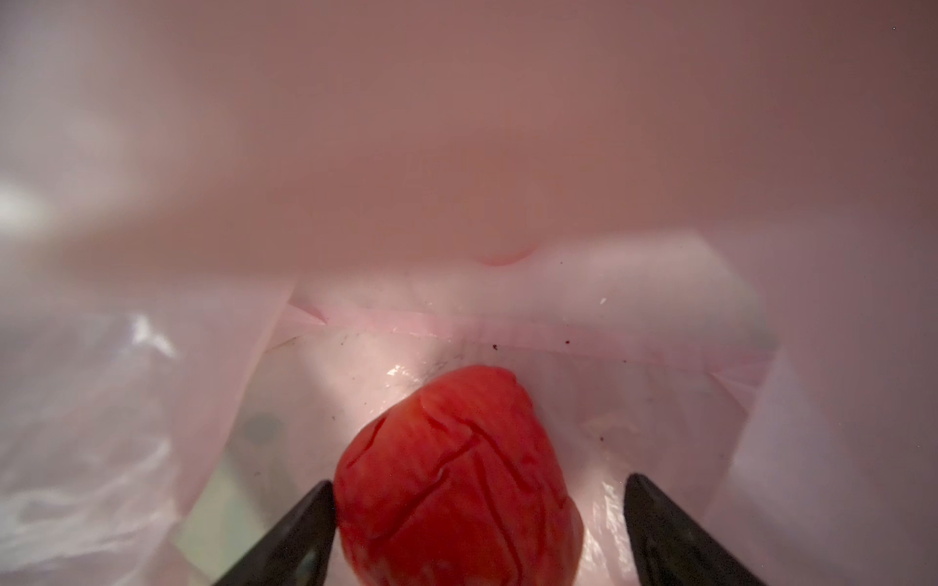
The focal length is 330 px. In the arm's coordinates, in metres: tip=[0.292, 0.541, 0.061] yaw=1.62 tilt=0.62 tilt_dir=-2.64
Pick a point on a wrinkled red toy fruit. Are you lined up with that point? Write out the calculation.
Wrinkled red toy fruit: pixel (457, 471)
Spot straight below the gripper: (472, 493)
Gap right in the image ~ -0.002 m
Gap up in the image ~ 0.009 m
Image right, in the arm's axes = (cos(yaw), sin(yaw)) = (cos(1.62), sin(1.62)) = (-0.049, 0.999)
Image up, in the arm's axes = (-sin(yaw), cos(yaw)) = (-0.999, -0.049)
Move = gap right * image right + gap up * image up = -0.002 * (-0.049, 0.999) + 0.009 * (-0.999, -0.049) = (-0.009, -0.002) m
Target = tip + move = (0.292, 0.541) + (-0.009, -0.002) = (0.283, 0.539) m
Length of the move = sqrt((-0.009)**2 + (-0.002)**2) = 0.009 m
Lined up (within 0.02 m)? 0.009 < 0.02, so yes
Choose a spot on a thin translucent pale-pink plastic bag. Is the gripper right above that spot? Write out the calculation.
Thin translucent pale-pink plastic bag: pixel (457, 152)
Spot straight below the gripper: (472, 493)
Gap right in the image ~ -0.018 m
Gap up in the image ~ 0.117 m
Image right, in the arm's axes = (cos(yaw), sin(yaw)) = (cos(1.62), sin(1.62)) = (-0.049, 0.999)
Image up, in the arm's axes = (-sin(yaw), cos(yaw)) = (-0.999, -0.049)
Move = gap right * image right + gap up * image up = -0.018 * (-0.049, 0.999) + 0.117 * (-0.999, -0.049) = (-0.116, -0.024) m
Target = tip + move = (0.292, 0.541) + (-0.116, -0.024) = (0.176, 0.517) m
Length of the move = sqrt((-0.116)**2 + (-0.024)**2) = 0.118 m
Lined up (within 0.02 m)? 0.118 >= 0.02, so no
